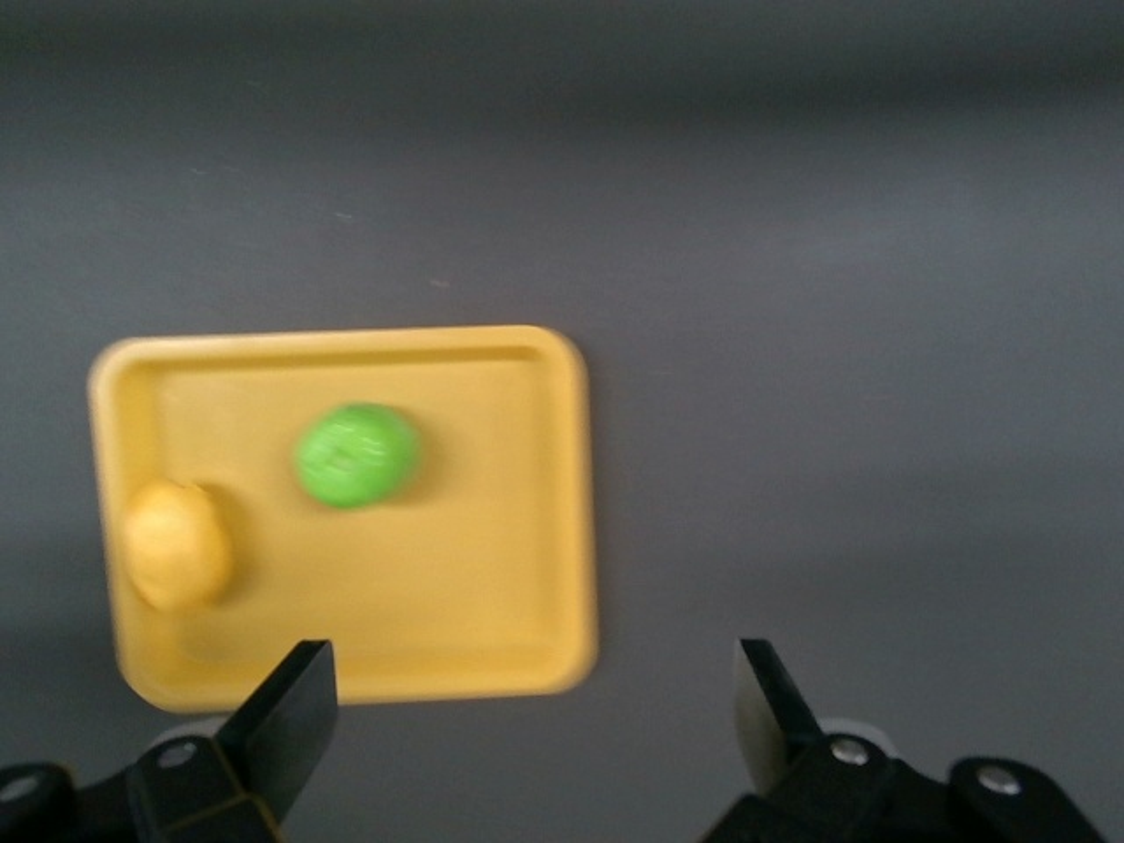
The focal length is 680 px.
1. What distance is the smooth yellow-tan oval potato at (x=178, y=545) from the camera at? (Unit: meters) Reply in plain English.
The smooth yellow-tan oval potato at (x=178, y=545) is at a depth of 0.455 meters.
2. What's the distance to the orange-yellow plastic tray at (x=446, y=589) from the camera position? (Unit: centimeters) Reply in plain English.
In this image, the depth of the orange-yellow plastic tray at (x=446, y=589) is roughly 51.2 centimeters.
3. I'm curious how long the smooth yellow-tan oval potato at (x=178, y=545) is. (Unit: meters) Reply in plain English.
The span of the smooth yellow-tan oval potato at (x=178, y=545) along its longest direction is 0.088 meters.
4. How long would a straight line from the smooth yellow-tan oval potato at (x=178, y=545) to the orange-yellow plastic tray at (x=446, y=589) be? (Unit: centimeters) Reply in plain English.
The 3D distance between the smooth yellow-tan oval potato at (x=178, y=545) and the orange-yellow plastic tray at (x=446, y=589) comes to 18.6 centimeters.
